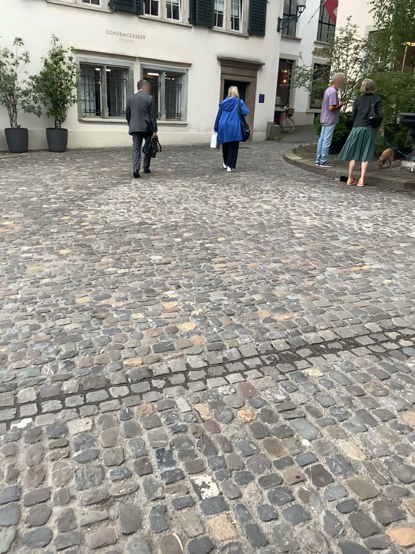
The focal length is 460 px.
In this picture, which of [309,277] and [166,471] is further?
[309,277]

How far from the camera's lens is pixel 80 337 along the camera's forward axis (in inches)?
110

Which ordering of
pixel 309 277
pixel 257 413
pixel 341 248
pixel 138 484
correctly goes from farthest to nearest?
pixel 341 248
pixel 309 277
pixel 257 413
pixel 138 484

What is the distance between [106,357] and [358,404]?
136cm

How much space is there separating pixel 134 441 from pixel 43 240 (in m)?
3.11

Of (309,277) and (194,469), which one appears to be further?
(309,277)

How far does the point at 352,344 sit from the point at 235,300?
0.89 metres

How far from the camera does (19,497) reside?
5.46 feet

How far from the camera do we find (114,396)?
7.45 feet

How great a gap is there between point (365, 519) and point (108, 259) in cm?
303

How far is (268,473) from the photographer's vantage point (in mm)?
1777

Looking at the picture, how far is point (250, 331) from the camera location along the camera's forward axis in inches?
114

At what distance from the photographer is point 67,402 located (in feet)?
7.27

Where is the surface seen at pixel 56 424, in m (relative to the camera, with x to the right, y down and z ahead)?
(-0.67, 0.68, 2.07)

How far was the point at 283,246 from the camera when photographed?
14.7 ft

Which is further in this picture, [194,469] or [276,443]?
[276,443]

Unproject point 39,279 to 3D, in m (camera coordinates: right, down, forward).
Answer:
(-1.33, 0.07, 3.67)

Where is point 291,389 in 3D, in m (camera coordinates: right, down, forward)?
(0.43, 0.59, 2.32)

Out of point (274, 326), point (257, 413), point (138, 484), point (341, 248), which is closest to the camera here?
point (138, 484)

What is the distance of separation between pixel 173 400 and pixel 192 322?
81cm

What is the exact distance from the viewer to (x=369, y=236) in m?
4.84

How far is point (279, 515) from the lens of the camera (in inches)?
63.0

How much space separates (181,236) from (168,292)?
146 centimetres
